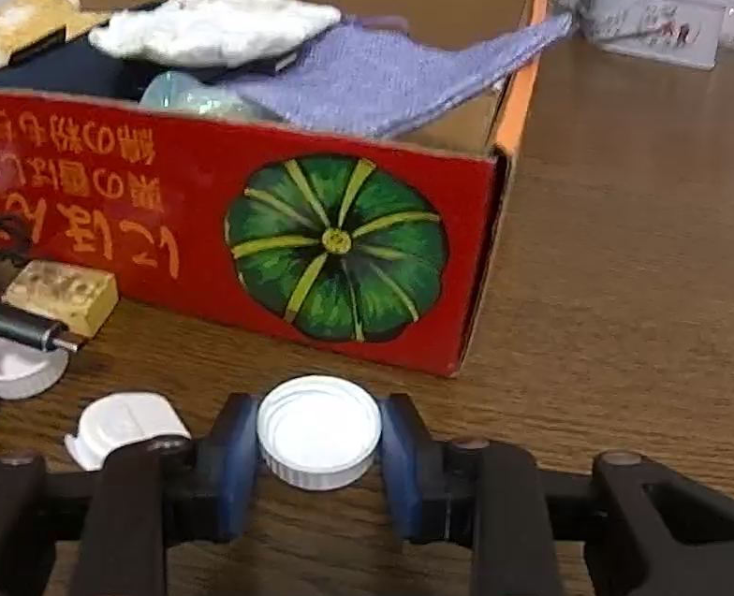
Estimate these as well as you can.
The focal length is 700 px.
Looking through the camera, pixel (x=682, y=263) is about 25 centimeters away.
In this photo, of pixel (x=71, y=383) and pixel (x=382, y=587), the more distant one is pixel (x=71, y=383).
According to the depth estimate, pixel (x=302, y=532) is 16 centimeters from the camera.
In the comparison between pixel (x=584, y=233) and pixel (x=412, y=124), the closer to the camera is pixel (x=412, y=124).
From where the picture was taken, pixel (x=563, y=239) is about 26 centimeters away.
